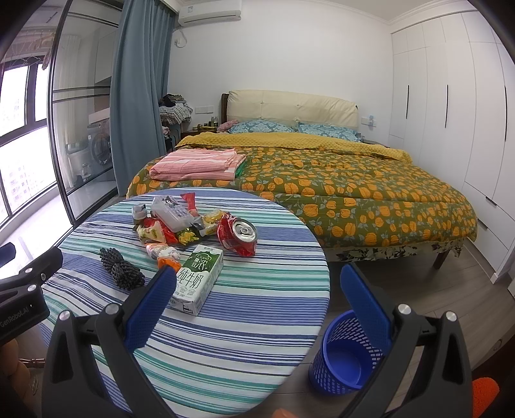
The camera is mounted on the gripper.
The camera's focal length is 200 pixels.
What's the distance to the crushed red can from the camera position?
A. 64.2 cm
B. 34.8 cm
Answer: B
What's farther from the viewpoint: the orange-flowered quilt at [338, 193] or the striped cloth?
A. the orange-flowered quilt
B. the striped cloth
Answer: A
What does the crushed red can measure across?
A. 8.3 cm
B. 4.5 cm
Answer: A
